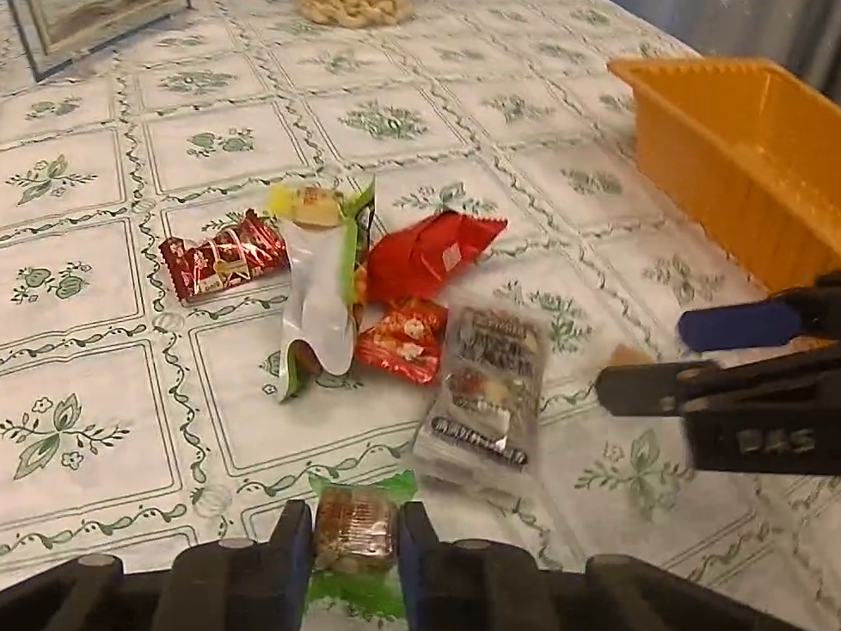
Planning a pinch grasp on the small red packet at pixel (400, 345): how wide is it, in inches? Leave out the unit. 1.0
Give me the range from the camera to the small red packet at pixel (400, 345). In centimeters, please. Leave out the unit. 23.9
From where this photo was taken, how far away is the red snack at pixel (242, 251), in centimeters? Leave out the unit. 26.8
